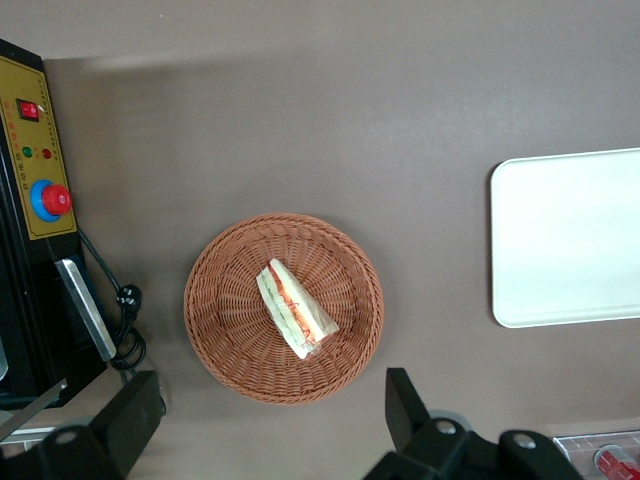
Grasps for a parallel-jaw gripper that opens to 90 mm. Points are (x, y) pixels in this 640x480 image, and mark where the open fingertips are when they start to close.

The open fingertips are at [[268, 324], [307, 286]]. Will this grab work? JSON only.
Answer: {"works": true}

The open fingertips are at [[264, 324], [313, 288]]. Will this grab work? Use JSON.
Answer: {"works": true}

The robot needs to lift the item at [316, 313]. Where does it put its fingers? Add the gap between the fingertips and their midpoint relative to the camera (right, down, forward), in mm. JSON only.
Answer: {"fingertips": [[268, 336], [320, 298]], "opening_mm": 90, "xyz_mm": [-40, 99, 532]}

